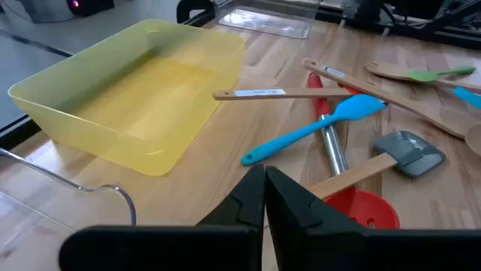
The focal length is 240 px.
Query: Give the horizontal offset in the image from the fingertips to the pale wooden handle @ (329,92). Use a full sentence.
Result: Measured left/right from the fingertips, the pale wooden handle @ (329,92) sits 0.120 m right.
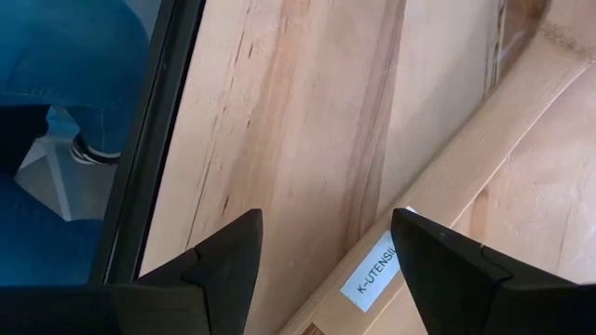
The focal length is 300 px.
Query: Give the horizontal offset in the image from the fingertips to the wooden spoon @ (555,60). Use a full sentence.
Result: Measured left/right from the fingertips, the wooden spoon @ (555,60) sits 0.099 m right.
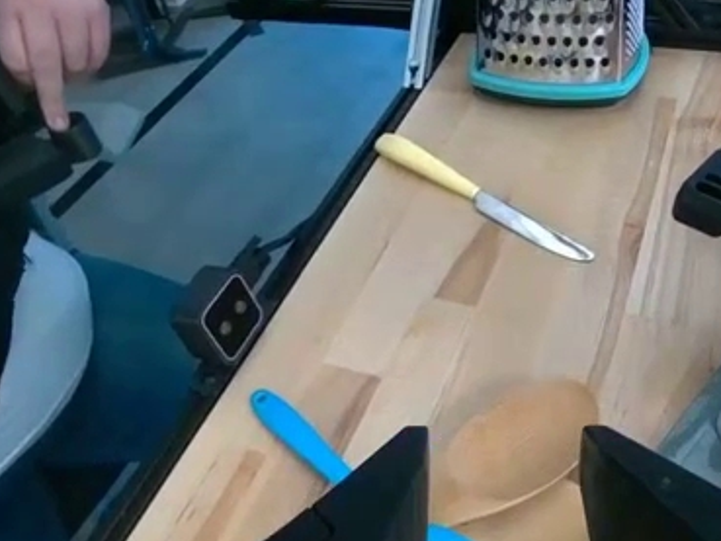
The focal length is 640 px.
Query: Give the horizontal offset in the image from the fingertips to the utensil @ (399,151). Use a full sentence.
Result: Measured left/right from the fingertips, the utensil @ (399,151) sits 0.057 m left.
